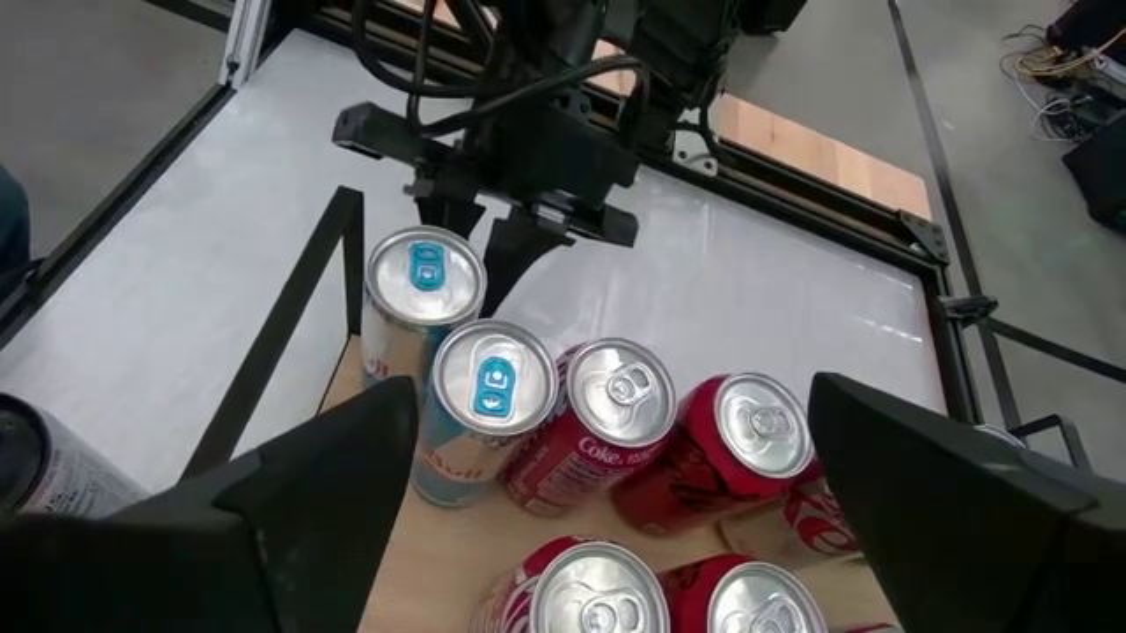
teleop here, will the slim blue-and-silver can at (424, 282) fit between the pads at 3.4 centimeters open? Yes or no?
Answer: No
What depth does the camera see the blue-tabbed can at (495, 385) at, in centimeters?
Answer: The blue-tabbed can at (495, 385) sits 23.1 centimeters from the camera.
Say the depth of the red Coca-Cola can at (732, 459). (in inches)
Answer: From where the picture was taken, the red Coca-Cola can at (732, 459) is about 10.5 inches away.
